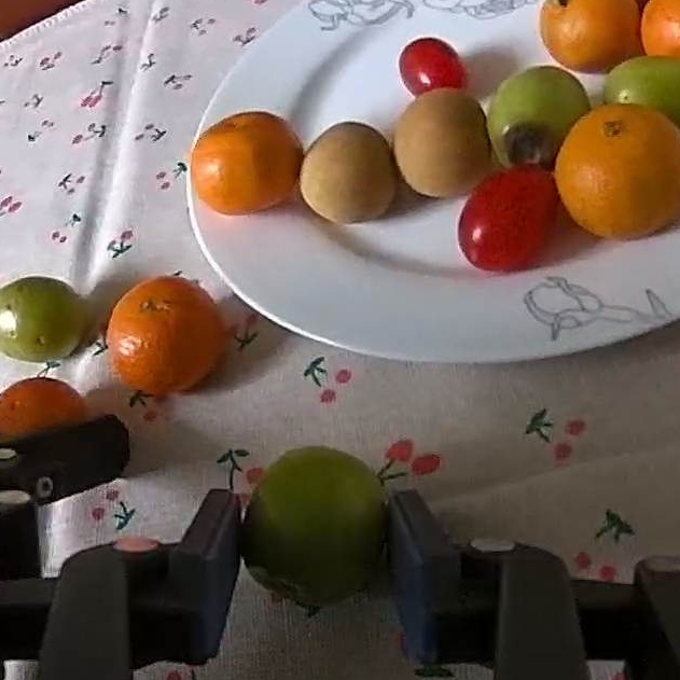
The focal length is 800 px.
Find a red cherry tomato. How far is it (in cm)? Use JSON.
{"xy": [509, 217], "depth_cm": 18.7}
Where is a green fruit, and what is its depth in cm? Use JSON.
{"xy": [317, 509], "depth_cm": 13.4}
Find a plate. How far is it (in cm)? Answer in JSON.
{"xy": [394, 290], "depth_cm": 19.9}
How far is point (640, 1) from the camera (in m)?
0.217
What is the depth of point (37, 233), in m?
0.296
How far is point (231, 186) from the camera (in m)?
0.219
